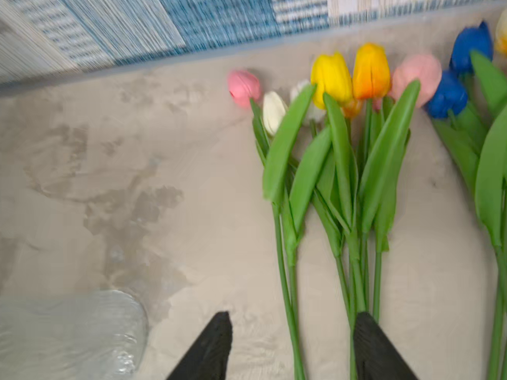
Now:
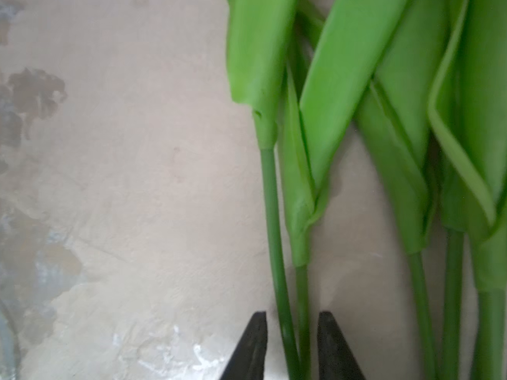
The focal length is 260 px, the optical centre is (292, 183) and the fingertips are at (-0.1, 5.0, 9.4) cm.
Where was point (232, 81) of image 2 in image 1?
[264, 191]
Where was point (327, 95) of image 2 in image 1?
[299, 194]
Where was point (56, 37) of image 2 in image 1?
[180, 171]
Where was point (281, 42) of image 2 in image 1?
[282, 178]
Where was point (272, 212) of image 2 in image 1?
[279, 244]
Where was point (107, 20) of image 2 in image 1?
[205, 164]
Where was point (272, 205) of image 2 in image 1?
[279, 241]
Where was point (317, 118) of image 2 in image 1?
[296, 203]
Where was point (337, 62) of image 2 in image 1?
[302, 183]
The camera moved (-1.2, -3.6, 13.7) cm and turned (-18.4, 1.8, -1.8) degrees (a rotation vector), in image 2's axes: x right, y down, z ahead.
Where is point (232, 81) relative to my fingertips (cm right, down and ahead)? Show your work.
Same point in image 1: (264, 191)
Lens distortion: small
Without the rotation = (264, 191) rotated by (18.4, -1.8, 1.8) degrees = (255, 104)
Parallax in x = 255 − 232 = 23 px
Pixels from centre = 255 − 292 = -37 px
Depth = (focal length × move right − pixels from centre × move ahead) ÷ parallax = (260 × (-1.2) − (-37) × 13.7) ÷ 23 = (-312 − (-506.9)) ÷ 23 = 194.9 ÷ 23 = 8.5 cm
Right of the camera ≈ -2.0 cm
Down from the camera ≈ -3.1 cm
Offset = (right, down, depth) − fingertips = (-2.0, -3.1, 8.5) − (-0.1, 5.0, 9.4) = (-1.9, -8.1, -0.9) cm
Is that point where the fingertips would close? no
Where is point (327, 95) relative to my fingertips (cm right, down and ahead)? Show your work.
Same point in image 1: (299, 194)
Lens distortion: small
Without the rotation = (299, 194) rotated by (18.4, -1.8, 1.8) degrees = (292, 109)
Parallax in x = 292 − 327 = -35 px
Pixels from centre = 292 − 292 = 0 px
Depth = (focal length × move right − pixels from centre × move ahead) ÷ parallax = (260 × (-1.2) − 0 × 13.7) ÷ (-35) = (-312 − 0) ÷ (-35) = -312 ÷ (-35) = 8.9 cm
Right of the camera ≈ 1.2 cm
Down from the camera ≈ -2.8 cm
Offset = (right, down, depth) − fingertips = (1.2, -2.8, 8.9) − (-0.1, 5.0, 9.4) = (1.3, -7.8, -0.5) cm
Is that point where the fingertips would close? no
